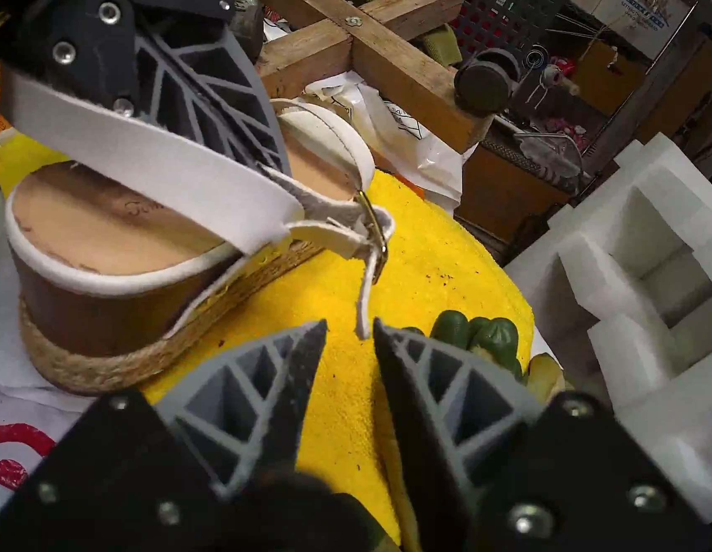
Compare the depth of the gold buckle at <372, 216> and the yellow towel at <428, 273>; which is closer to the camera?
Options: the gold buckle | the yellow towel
the gold buckle
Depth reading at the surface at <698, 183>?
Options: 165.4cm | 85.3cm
85.3cm
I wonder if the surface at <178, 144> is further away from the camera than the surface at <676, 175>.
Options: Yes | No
No
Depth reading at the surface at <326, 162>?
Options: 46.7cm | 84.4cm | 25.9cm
25.9cm
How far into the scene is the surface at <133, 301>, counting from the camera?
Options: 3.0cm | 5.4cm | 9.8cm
9.8cm
